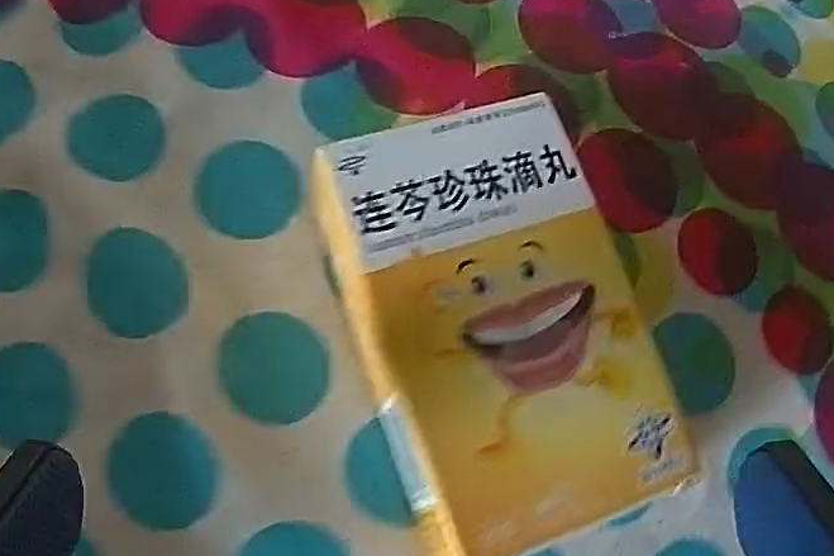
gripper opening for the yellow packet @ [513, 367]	0.053 metres
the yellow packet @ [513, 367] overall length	0.081 metres
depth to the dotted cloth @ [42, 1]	0.183 metres
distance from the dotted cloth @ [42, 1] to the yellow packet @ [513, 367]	0.150 metres
